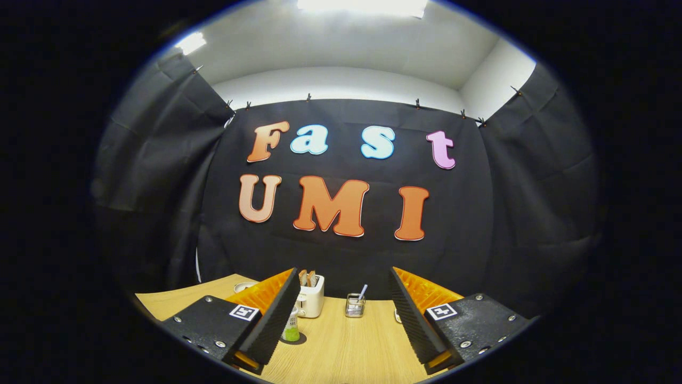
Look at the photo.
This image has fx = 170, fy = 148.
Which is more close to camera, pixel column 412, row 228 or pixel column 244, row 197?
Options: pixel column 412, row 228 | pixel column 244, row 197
pixel column 412, row 228
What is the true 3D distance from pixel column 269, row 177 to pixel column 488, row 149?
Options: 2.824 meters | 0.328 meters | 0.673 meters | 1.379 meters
1.379 meters
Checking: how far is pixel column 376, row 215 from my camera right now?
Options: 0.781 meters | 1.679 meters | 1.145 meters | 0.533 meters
0.781 meters
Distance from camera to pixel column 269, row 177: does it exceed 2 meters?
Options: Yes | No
No
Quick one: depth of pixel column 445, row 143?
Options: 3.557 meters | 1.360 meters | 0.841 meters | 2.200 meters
0.841 meters
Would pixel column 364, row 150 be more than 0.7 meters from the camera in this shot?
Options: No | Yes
Yes
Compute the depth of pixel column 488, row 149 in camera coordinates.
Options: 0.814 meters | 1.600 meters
0.814 meters
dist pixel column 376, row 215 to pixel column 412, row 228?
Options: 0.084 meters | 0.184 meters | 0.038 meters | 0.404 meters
0.184 meters
